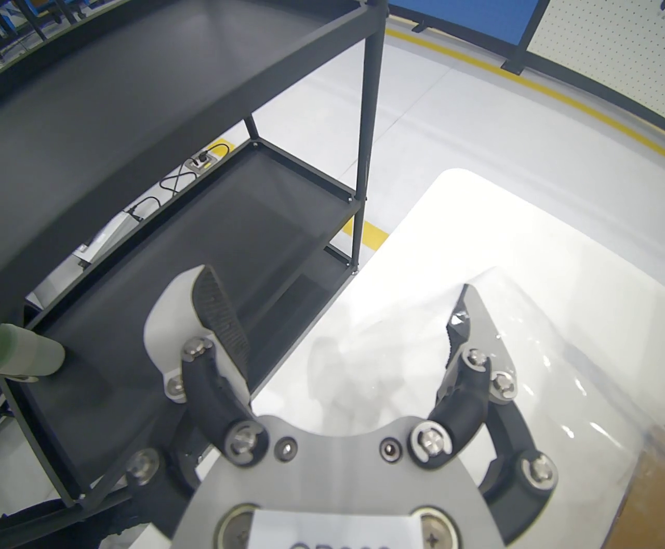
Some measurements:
Q1. Does the grey plate at (336, 468) lie beyond 3 cm of the camera?
(1) Yes (2) No
A1. 1

Q2. The spot at (532, 426) to the grey plate at (336, 468), how far?
(1) 11 cm (2) 23 cm (3) 3 cm (4) 6 cm
A2. 2

Q3. How far would I have to move to get from the spot at (420, 131) to the spot at (303, 90) in a straight line?
(1) 33 cm (2) 50 cm (3) 74 cm (4) 109 cm
A3. 3

Q4. Between the spot at (382, 370) and the spot at (359, 25), what's the distance?
(1) 10 cm (2) 37 cm (3) 5 cm (4) 19 cm
A4. 2

Q5. How much is the distance from the spot at (100, 142) to the spot at (72, 398)?
(1) 27 cm (2) 191 cm (3) 52 cm (4) 100 cm
A5. 3

Q6. The spot at (100, 142) closer than the spot at (359, 25)?
(1) No (2) Yes
A6. 2

